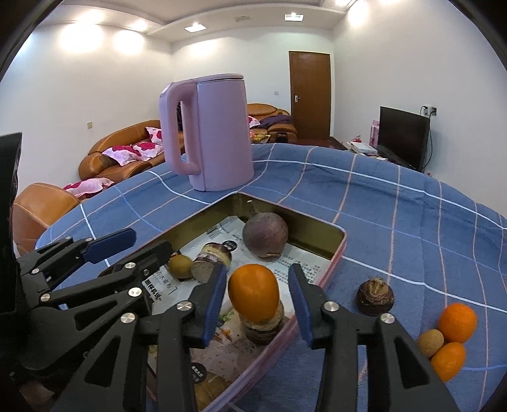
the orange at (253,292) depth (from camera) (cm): 10
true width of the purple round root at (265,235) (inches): 2
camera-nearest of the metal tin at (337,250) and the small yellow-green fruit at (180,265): metal tin
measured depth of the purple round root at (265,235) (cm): 19
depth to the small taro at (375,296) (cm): 14
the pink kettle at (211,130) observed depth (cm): 30
